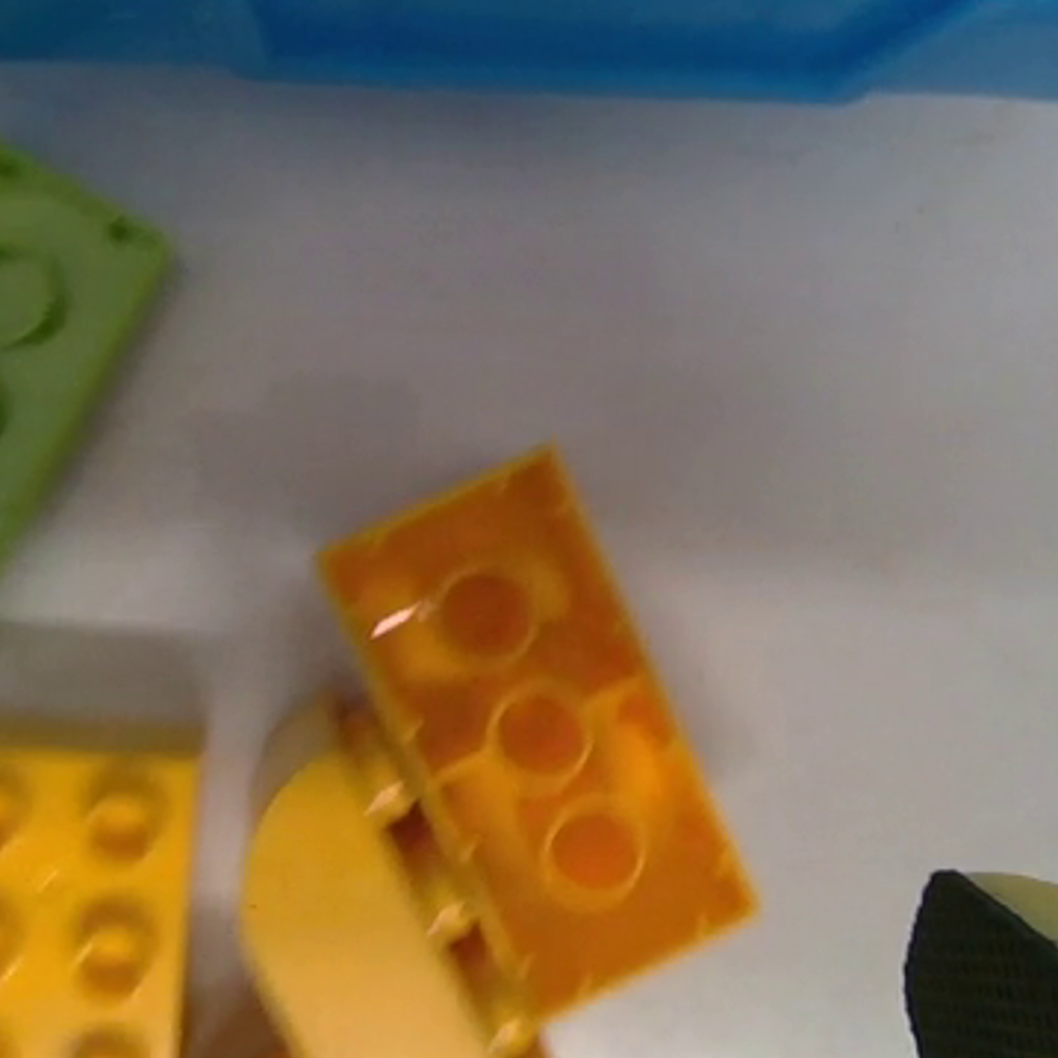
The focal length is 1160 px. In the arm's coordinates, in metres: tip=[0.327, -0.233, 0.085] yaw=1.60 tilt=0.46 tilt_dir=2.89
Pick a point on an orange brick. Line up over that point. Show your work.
Orange brick: pixel (534, 726)
Going straight down, the gripper lands at: (386, 815)
Error right in the image ≈ 0.019 m
Error up in the image ≈ 0.006 m
Image right, in the arm's axes = (cos(yaw), sin(yaw)) = (cos(1.60), sin(1.60)) = (-0.029, 1.000)
Image up, in the arm's axes = (-sin(yaw), cos(yaw)) = (-1.000, -0.029)
Move = error right * image right + error up * image up = 0.019 * (-0.029, 1.000) + 0.006 * (-1.000, -0.029) = (-0.007, 0.019) m
Goal = tip + move = (0.327, -0.233) + (-0.007, 0.019) = (0.320, -0.214) m
Length of the move = sqrt((-0.007)^2 + 0.019^2) = 0.02025 m
Lined up before the move (within 0.02 m)? 0.02025 >= 0.02, so no
